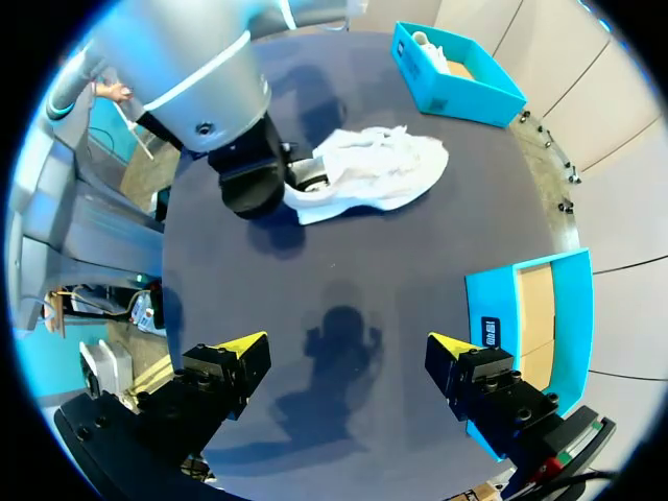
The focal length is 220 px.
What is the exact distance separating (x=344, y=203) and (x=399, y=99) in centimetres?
36.8

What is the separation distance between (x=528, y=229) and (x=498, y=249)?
0.444 feet

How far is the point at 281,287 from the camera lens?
0.373 metres

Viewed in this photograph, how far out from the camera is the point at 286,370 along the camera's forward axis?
348 mm

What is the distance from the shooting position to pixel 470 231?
0.399 metres

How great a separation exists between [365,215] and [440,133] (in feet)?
0.983

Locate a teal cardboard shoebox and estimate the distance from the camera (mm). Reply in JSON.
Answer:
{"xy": [491, 303], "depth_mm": 301}

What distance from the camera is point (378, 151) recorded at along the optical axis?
0.314 m

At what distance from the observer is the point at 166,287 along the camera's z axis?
1.187ft

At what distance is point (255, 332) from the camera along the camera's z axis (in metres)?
0.357

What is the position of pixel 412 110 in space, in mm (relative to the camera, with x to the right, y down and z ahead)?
(163, -372, 450)

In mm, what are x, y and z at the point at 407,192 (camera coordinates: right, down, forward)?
(99, -108, 349)

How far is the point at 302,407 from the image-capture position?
33.5 centimetres

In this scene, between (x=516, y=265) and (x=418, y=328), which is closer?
(x=516, y=265)

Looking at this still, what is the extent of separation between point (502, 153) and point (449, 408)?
2.087 ft

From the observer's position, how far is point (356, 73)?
18.62 inches

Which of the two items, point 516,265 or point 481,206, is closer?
point 516,265

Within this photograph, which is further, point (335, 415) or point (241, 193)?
point (335, 415)
